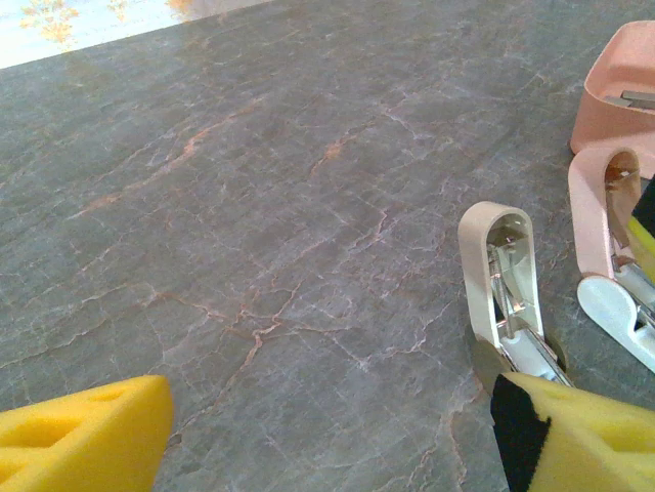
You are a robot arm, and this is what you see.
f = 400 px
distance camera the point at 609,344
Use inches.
About 7.0 inches
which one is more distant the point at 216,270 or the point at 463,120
The point at 463,120
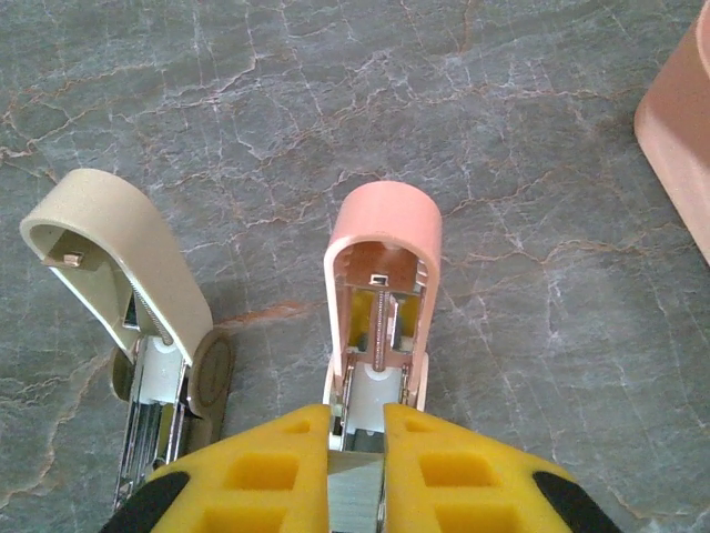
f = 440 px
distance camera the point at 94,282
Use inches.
About 4.1 inches
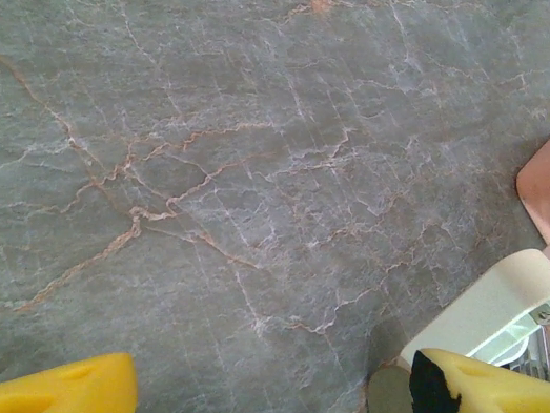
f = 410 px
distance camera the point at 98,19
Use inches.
About 5.6 inches
